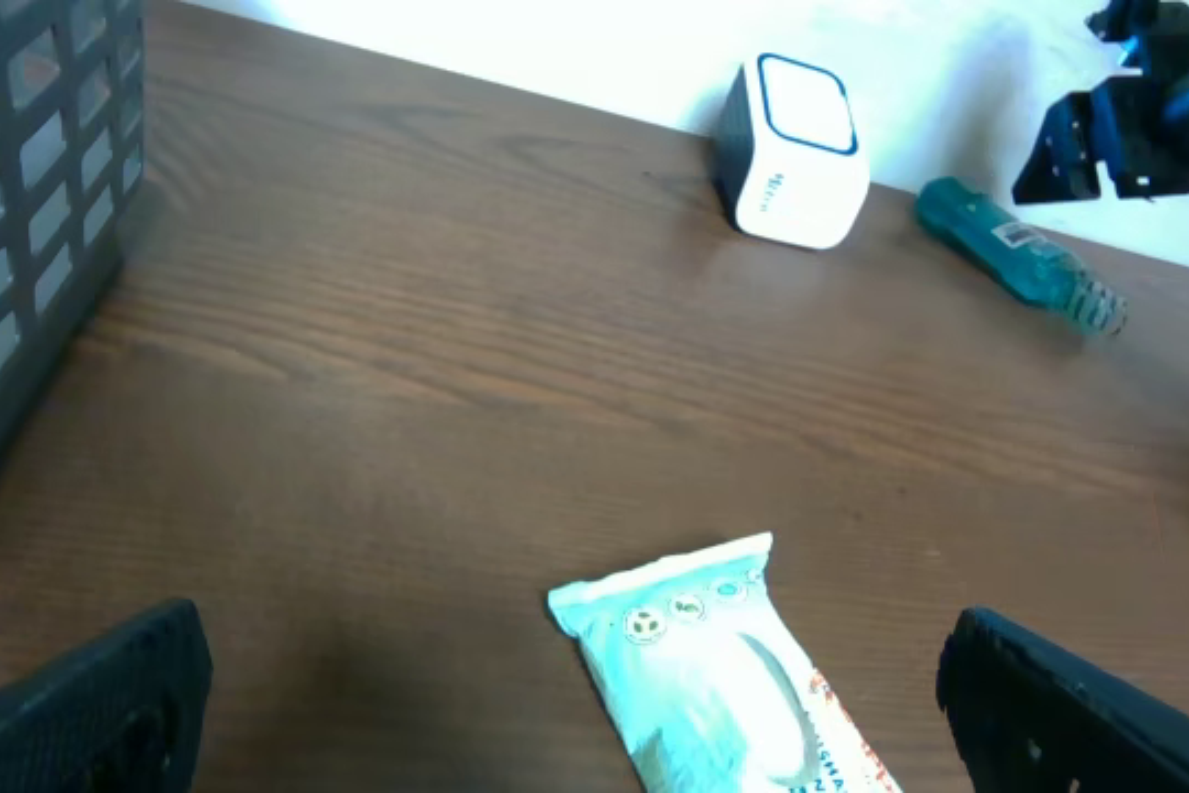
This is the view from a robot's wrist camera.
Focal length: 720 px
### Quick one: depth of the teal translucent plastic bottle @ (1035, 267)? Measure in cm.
53.7 cm

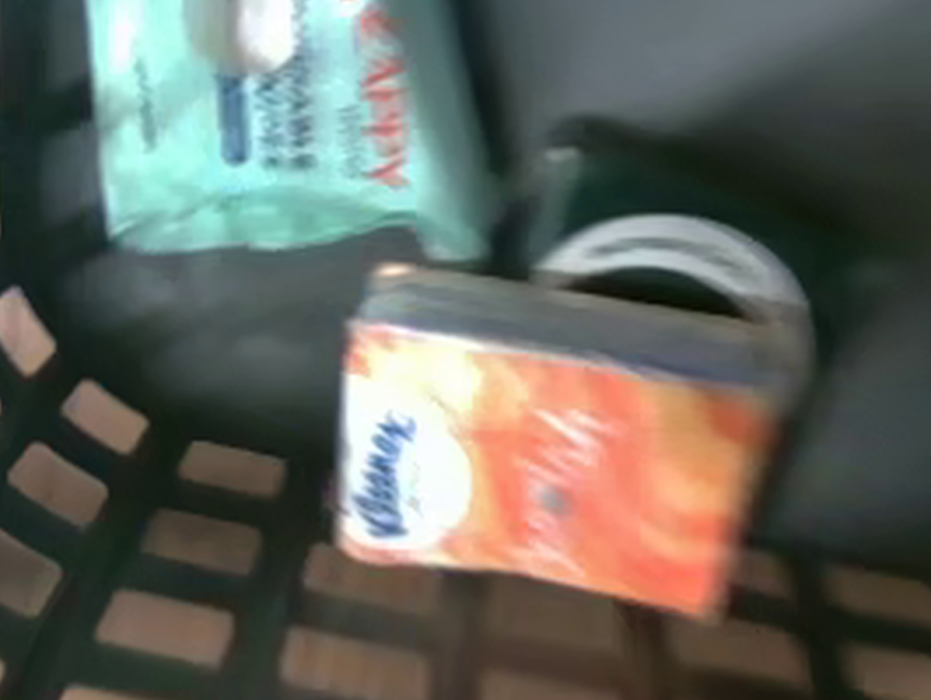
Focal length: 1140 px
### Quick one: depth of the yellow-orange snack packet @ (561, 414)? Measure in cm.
19.9 cm

